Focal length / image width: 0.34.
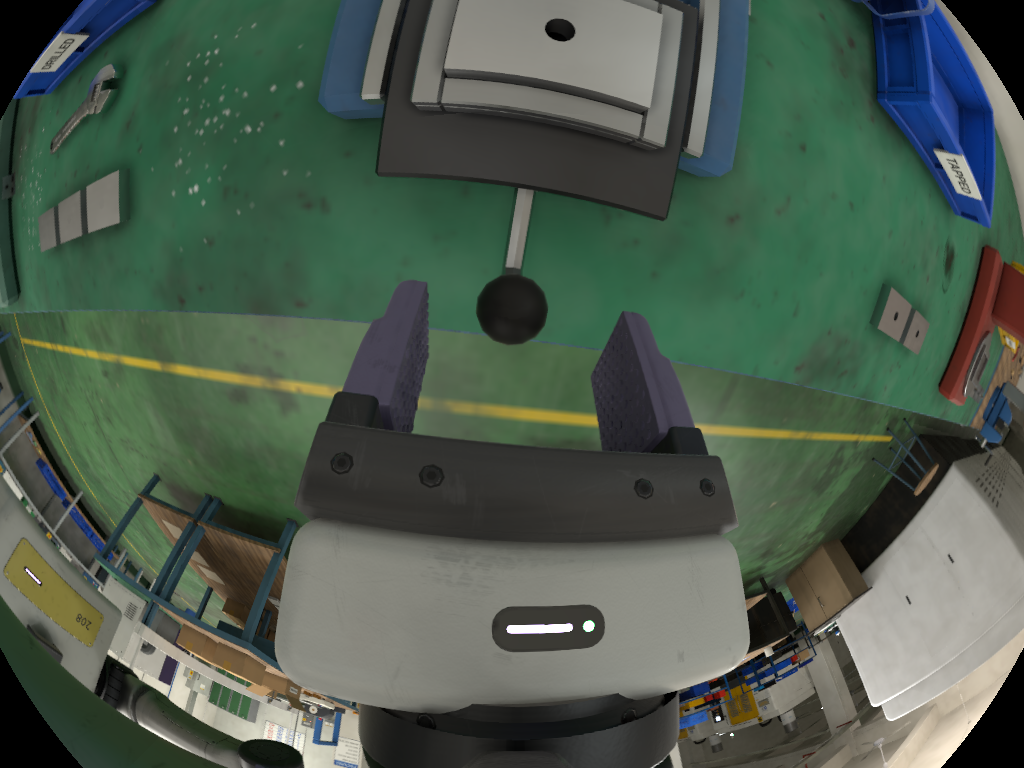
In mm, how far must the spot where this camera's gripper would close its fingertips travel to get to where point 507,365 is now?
1077

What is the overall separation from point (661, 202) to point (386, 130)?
0.430ft

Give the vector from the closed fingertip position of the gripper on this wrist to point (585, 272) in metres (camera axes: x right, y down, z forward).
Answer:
(0.045, -0.054, 0.086)

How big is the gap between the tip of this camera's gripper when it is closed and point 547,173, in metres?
0.075

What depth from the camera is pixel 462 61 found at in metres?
0.088

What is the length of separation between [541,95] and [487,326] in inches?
3.82

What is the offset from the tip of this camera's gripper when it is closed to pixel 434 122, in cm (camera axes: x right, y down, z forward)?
(-3.6, -9.4, -1.2)

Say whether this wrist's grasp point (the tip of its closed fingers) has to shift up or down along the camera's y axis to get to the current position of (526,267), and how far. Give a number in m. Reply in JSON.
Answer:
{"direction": "up", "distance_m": 0.055}

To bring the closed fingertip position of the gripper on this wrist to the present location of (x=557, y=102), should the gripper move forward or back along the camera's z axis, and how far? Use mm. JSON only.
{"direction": "back", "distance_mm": 27}

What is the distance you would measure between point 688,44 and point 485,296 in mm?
166

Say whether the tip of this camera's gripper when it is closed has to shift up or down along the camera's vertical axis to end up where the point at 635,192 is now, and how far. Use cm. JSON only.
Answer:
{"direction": "up", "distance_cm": 7.0}

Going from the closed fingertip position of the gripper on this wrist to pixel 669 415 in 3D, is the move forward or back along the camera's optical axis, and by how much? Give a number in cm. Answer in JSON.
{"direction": "back", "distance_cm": 4.0}

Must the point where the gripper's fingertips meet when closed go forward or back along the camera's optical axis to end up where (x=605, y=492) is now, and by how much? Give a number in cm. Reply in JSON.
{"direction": "back", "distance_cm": 6.5}

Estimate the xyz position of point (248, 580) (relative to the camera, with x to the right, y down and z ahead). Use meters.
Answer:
(-1.903, 1.419, 1.708)

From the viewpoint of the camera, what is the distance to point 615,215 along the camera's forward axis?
0.196 meters

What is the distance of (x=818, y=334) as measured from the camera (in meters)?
0.242

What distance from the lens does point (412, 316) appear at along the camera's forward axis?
9.9 cm

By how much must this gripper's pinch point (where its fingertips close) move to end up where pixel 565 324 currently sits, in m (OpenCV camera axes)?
(0.034, -0.022, 0.104)

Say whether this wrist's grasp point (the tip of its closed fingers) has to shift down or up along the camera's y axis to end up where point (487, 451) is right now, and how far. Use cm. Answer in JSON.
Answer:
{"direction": "down", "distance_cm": 3.2}

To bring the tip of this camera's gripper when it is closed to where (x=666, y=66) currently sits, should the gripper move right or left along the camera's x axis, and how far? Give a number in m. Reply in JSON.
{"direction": "right", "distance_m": 0.062}
